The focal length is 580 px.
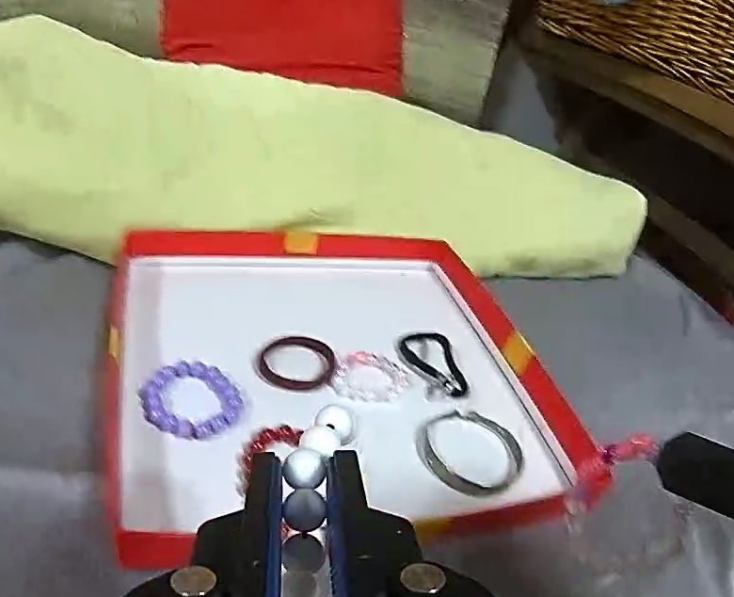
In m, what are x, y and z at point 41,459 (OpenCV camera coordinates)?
(-0.162, 0.082, 0.250)

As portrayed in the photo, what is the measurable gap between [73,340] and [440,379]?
0.781 ft

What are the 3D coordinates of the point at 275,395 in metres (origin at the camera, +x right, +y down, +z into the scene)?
(-0.053, 0.056, 0.328)

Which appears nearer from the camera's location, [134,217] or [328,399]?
[328,399]

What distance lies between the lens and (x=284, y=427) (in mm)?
300

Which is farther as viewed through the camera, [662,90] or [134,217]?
[662,90]

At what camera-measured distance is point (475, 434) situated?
0.34 meters

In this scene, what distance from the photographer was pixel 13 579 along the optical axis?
0.19 meters

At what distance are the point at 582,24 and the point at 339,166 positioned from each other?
0.54 meters

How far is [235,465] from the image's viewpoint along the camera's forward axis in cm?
28.0

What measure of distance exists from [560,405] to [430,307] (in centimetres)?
14.1

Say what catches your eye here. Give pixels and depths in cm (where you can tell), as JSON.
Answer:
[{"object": "red tray", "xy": [217, 332], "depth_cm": 36.6}, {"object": "lime-green cushion", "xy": [146, 145], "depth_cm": 41.8}, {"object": "wicker basket", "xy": [673, 23], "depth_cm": 66.0}, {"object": "pink bracelet", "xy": [626, 503]}, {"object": "white pearl bracelet", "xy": [317, 462]}]

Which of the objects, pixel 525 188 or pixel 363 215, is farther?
pixel 525 188

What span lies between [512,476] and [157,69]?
586 mm

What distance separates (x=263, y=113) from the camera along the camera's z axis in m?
0.53

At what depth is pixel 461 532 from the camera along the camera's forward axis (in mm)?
270

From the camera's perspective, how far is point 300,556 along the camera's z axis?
116 millimetres

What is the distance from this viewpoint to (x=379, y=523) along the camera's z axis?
0.10 metres
